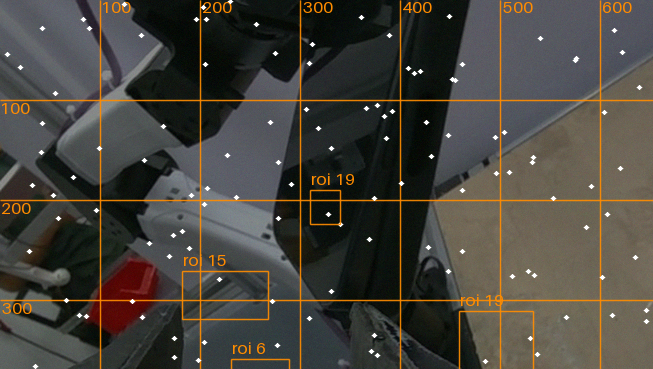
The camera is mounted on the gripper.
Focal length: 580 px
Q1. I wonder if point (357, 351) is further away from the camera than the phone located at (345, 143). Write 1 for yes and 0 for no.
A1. 0

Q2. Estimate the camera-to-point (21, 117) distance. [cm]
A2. Roughly 91.0 centimetres

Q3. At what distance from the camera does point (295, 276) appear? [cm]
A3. Roughly 50.8 centimetres

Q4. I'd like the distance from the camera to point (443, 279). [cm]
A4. Roughly 63.3 centimetres

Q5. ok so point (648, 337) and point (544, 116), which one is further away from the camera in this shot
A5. Point (544, 116)

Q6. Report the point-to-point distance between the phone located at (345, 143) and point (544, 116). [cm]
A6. Roughly 65.6 centimetres

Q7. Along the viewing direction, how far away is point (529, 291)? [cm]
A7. Roughly 55.0 centimetres

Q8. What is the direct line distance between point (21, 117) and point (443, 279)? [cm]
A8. Roughly 71.2 centimetres

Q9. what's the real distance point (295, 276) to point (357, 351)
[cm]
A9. Roughly 37.9 centimetres

